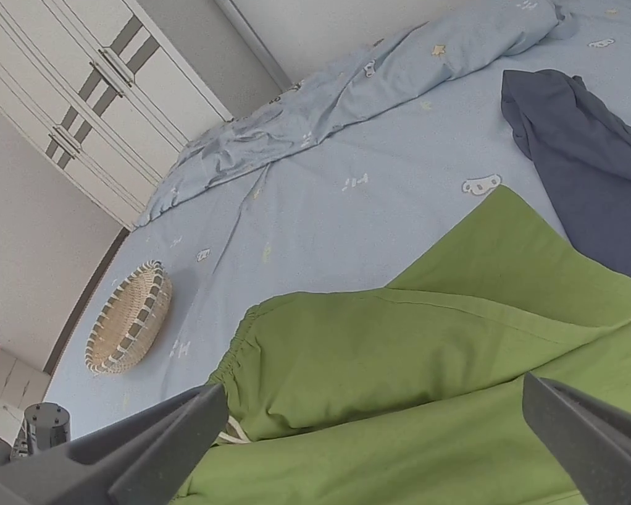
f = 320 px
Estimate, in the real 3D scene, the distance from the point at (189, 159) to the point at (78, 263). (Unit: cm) Straight line: 284.6 centimetres.
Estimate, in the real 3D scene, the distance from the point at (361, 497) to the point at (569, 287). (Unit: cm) Straight line: 26.2 centimetres.
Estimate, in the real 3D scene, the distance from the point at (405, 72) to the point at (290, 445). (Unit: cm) Straight line: 69.7 centimetres.
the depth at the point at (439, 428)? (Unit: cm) It's 23.4 centimetres away.
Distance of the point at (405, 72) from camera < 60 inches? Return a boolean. True
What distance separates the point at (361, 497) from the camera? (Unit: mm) 242 millimetres from the camera.
